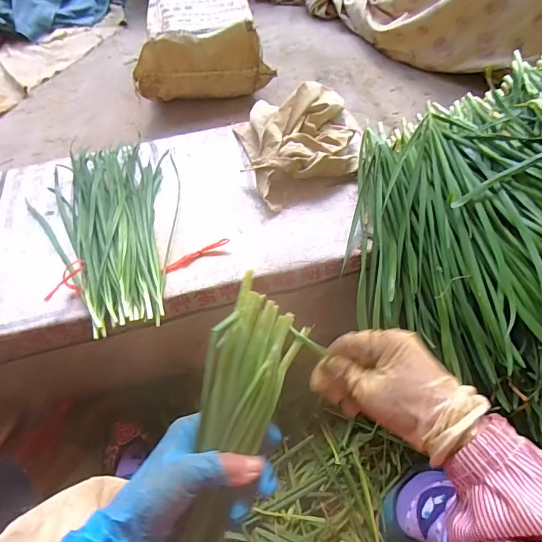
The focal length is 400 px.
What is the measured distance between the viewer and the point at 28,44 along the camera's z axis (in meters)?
1.44

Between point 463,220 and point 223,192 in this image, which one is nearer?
point 463,220

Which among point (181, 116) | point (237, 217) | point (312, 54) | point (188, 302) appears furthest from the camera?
point (312, 54)

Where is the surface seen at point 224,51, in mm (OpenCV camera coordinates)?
(-125, -594, 1073)

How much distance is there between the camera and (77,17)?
1529mm

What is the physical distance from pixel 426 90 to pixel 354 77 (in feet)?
0.73

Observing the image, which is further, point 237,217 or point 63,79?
point 63,79

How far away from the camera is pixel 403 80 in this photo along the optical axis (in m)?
1.20

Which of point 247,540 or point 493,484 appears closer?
point 493,484

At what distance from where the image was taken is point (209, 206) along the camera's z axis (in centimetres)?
60.5

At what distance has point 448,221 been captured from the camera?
1.596ft

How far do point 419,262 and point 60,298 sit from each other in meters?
0.47

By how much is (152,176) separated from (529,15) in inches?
40.98

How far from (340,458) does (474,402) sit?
383 millimetres

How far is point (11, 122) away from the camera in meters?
1.22

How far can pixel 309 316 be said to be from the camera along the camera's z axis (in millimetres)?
657

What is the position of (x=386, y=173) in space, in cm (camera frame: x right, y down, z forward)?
(15.9, -13.4, 54.5)

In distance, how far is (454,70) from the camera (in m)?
1.16

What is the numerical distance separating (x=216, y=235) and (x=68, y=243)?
218 millimetres

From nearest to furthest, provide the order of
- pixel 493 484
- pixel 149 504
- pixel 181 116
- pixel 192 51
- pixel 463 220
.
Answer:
pixel 493 484
pixel 149 504
pixel 463 220
pixel 192 51
pixel 181 116

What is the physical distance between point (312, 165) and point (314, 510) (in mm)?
504

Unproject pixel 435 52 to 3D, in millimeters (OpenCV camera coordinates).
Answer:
(484, -642, 1165)

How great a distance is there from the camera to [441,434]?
252 mm
